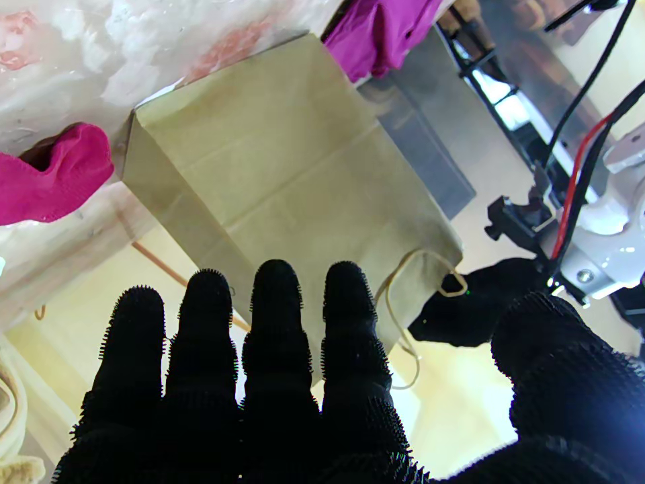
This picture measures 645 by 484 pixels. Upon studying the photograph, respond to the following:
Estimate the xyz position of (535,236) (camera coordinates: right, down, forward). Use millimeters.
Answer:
(175, -5, 327)

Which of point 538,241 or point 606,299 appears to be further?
point 606,299

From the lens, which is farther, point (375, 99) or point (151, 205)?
point (375, 99)

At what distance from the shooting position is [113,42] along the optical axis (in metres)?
0.18

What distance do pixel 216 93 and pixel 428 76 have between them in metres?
0.85

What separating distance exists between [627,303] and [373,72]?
44.99 inches

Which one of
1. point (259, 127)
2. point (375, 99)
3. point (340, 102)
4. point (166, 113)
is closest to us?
point (166, 113)

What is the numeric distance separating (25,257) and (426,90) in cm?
95.0

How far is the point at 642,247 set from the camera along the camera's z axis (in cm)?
28.9

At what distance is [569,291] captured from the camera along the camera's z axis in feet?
1.07

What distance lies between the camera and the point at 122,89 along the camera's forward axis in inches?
8.54

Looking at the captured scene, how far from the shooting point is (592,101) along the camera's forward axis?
1616 millimetres

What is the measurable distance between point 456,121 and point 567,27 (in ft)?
3.68

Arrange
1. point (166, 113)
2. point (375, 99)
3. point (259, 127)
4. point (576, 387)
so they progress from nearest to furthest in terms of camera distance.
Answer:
point (576, 387), point (166, 113), point (259, 127), point (375, 99)

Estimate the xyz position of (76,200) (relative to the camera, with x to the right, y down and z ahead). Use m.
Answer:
(-0.184, -0.031, 0.256)

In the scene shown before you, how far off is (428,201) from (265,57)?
0.21 m

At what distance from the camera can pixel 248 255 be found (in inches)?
10.45

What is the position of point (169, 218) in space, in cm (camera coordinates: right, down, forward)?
(-13.6, -2.1, 31.3)

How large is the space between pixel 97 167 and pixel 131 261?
1.243ft

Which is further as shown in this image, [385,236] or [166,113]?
[385,236]

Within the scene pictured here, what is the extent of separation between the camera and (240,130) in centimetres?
29.0

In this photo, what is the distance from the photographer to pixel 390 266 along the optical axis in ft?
1.10

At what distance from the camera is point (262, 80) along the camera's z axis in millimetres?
316
